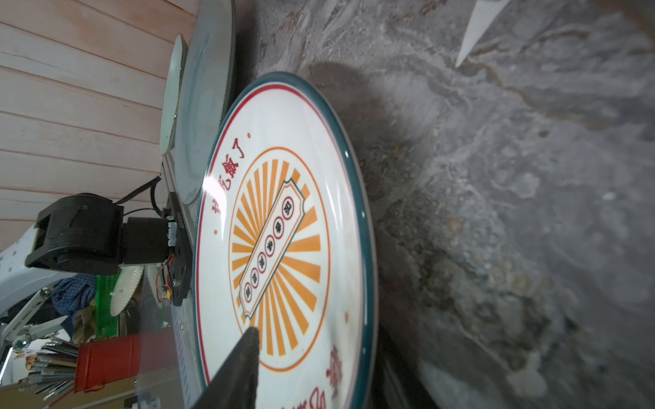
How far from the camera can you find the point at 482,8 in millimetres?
79

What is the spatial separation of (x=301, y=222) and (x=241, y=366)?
0.233 feet

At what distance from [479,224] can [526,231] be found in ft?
0.04

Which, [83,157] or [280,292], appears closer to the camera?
[280,292]

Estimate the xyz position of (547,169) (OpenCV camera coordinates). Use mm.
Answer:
(55, -8, 66)

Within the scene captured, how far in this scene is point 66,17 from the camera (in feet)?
1.34

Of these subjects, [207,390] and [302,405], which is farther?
[302,405]

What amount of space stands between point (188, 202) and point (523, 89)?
0.28 meters

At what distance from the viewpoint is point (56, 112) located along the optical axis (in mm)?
453

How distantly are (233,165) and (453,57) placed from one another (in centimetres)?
15.9

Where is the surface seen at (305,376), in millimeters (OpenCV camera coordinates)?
(-11, 74, 117)

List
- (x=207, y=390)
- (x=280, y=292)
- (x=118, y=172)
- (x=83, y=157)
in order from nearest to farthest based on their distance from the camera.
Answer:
(x=207, y=390) < (x=280, y=292) < (x=83, y=157) < (x=118, y=172)

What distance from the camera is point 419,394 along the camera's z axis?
0.07 meters

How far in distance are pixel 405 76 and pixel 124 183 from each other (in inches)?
27.74

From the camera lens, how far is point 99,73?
465 millimetres

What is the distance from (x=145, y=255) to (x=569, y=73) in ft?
1.32

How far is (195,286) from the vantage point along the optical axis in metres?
0.22

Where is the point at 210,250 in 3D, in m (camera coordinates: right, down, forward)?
(-0.102, 0.037, 0.213)

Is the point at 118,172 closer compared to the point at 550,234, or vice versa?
the point at 550,234

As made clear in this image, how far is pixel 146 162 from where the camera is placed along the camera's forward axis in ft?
1.91

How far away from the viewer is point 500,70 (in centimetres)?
7.5

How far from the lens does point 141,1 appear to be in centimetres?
45.6

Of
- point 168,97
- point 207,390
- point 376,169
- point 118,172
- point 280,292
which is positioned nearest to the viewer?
point 207,390
